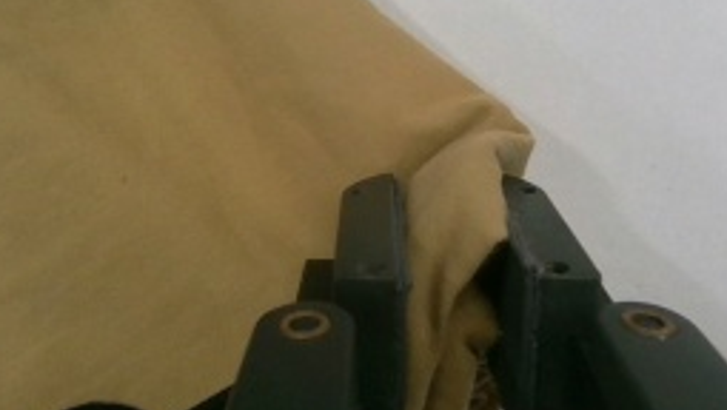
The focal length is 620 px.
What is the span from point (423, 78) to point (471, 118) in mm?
15

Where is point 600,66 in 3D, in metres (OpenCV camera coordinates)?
(0.055, -0.032, 0.142)

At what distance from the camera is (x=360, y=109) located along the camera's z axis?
0.115 meters

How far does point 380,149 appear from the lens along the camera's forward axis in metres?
0.111

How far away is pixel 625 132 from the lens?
0.438 feet

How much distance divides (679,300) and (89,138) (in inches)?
4.96

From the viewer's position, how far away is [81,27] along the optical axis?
0.158 m

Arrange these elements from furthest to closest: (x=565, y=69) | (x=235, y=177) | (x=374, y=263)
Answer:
(x=565, y=69) > (x=235, y=177) > (x=374, y=263)

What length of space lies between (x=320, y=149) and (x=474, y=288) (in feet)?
0.143

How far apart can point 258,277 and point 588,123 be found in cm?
8.0

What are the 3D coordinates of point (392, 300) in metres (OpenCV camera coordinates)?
(0.004, 0.011, 0.075)

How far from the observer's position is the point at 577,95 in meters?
0.139

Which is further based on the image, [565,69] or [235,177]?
[565,69]

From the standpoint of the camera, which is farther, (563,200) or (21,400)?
(563,200)

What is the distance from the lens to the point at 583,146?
133 mm

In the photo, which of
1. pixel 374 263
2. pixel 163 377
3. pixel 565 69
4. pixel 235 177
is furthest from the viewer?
pixel 565 69

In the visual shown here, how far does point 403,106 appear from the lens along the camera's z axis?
11.3 centimetres

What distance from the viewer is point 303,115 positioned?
12.2 centimetres

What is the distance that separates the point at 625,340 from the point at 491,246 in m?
0.024

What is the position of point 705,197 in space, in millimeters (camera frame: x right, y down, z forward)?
(70, -1, 124)

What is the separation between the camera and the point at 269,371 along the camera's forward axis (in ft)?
0.202

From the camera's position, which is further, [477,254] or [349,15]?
[349,15]

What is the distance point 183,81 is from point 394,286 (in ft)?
0.294
